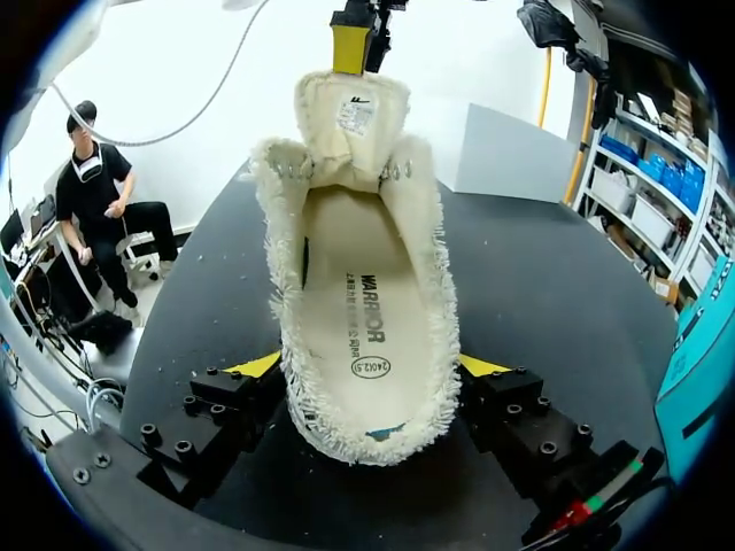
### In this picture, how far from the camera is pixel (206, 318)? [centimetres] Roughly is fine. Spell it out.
fourteen centimetres

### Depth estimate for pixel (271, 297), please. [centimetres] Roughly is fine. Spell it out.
sixteen centimetres

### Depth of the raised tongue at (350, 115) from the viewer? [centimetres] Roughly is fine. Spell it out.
thirteen centimetres

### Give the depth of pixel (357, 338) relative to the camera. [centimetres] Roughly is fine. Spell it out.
eleven centimetres

